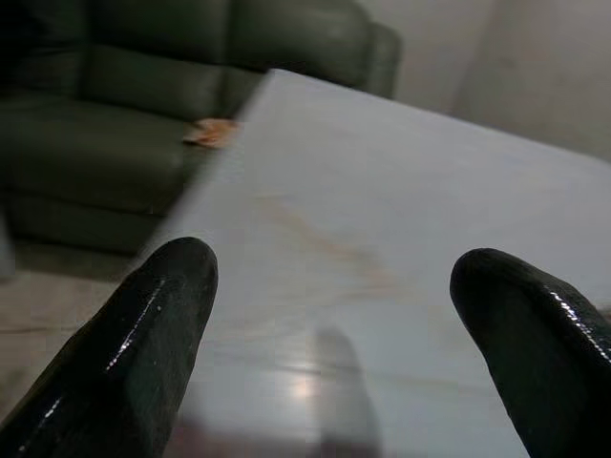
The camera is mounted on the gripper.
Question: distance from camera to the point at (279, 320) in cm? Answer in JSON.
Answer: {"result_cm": 18.9}

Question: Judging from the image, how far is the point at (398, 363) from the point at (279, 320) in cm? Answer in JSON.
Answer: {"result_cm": 6.1}

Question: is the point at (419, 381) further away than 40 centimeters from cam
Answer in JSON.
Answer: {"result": false}

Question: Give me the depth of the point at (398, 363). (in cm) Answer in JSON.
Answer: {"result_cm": 18.5}

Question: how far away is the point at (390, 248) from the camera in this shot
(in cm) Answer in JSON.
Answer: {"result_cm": 27.9}

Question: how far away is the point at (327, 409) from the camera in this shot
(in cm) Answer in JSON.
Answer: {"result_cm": 15.3}

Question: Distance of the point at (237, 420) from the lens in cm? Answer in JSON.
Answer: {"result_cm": 13.9}

